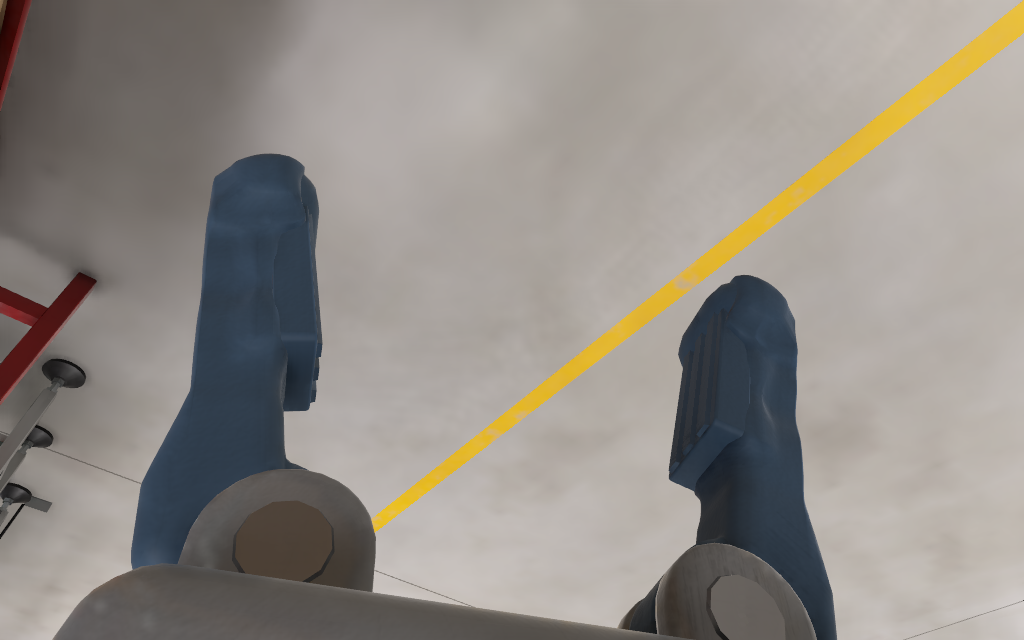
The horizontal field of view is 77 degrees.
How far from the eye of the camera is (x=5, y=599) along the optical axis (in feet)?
9.500

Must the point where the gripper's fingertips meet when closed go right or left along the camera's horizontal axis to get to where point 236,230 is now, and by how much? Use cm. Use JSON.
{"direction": "left", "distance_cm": 4.1}

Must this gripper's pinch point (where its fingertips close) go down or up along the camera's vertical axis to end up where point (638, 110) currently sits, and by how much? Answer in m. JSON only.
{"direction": "up", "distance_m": 0.422}

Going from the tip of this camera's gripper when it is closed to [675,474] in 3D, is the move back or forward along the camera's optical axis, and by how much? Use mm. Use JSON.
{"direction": "back", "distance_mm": 20}

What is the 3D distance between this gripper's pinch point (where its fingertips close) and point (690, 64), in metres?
1.288

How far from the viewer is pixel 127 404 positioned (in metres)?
1.977

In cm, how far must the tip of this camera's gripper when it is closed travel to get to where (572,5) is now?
121.9

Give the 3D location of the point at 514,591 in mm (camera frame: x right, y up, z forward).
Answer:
(11, -1166, 2754)

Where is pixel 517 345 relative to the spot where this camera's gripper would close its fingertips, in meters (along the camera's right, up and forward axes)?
(0.015, -0.082, 1.656)

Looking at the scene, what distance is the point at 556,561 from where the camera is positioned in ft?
8.449

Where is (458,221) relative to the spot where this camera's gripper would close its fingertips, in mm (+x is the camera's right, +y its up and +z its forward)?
(-127, 222, 1390)

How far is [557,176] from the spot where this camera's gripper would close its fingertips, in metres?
1.346

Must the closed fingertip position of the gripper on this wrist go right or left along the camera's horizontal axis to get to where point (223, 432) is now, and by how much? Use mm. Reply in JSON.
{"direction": "left", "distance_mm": 33}

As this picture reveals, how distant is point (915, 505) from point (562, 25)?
2083mm

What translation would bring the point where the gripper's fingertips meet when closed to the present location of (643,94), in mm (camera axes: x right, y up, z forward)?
(266, 447, 1179)

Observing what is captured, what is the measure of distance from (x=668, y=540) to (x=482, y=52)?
6.341 ft

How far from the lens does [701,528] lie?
0.093 m

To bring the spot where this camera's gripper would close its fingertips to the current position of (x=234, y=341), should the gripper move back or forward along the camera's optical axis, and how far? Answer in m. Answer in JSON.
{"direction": "back", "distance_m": 0.042}

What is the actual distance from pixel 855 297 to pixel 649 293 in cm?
52.7

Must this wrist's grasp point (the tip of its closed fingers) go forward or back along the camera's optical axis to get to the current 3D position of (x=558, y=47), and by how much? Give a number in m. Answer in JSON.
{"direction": "forward", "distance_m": 1.121}
